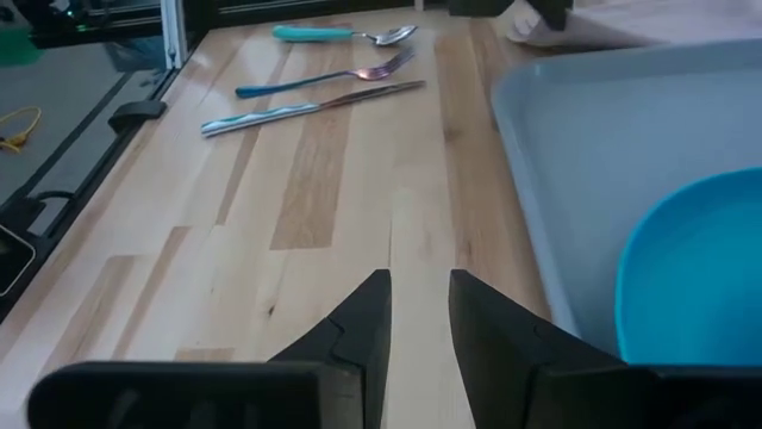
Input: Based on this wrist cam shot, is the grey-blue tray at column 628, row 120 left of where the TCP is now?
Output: no
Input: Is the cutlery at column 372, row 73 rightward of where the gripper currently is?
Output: no
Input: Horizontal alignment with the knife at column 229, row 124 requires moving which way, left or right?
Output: left
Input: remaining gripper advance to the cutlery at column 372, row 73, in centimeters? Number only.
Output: 35.4
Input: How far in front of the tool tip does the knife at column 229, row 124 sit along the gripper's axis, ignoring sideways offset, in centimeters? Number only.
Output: 29.3
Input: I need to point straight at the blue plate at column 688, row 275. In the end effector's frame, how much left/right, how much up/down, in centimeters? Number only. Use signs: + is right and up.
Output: 16.5, -5.3
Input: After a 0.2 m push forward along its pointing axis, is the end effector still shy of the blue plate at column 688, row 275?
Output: no
